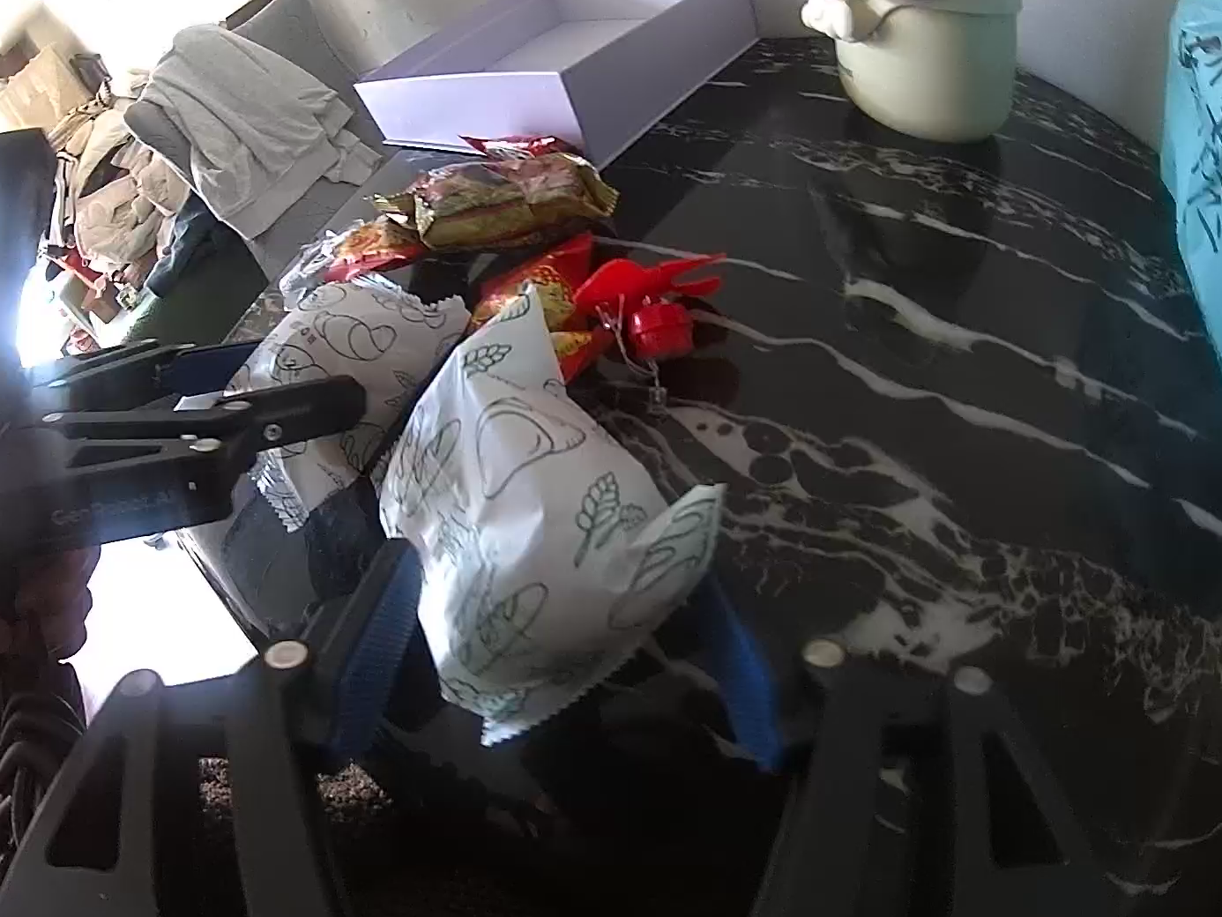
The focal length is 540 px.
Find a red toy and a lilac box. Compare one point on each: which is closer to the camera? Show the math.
Red toy: pixel (623, 287), depth ≈ 15.8 cm
Lilac box: pixel (637, 5), depth ≈ 36.1 cm
Compare the depths: 15.8 < 36.1
Closer: red toy
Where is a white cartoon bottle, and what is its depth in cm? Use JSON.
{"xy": [902, 1], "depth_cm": 13.5}
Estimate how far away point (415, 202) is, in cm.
21.2
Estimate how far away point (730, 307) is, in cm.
18.1
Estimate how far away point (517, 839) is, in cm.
10.9
